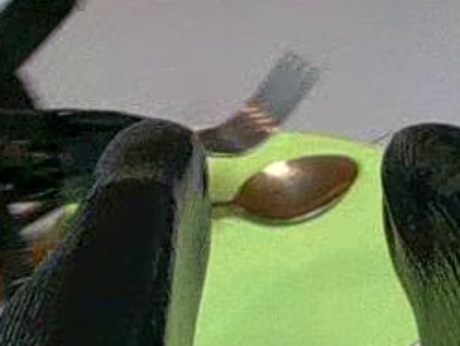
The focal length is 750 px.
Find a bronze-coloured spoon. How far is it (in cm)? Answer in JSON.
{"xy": [287, 189], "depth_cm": 36.2}
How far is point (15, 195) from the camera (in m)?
0.258
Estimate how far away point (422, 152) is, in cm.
8.9
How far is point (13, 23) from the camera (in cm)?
22.4
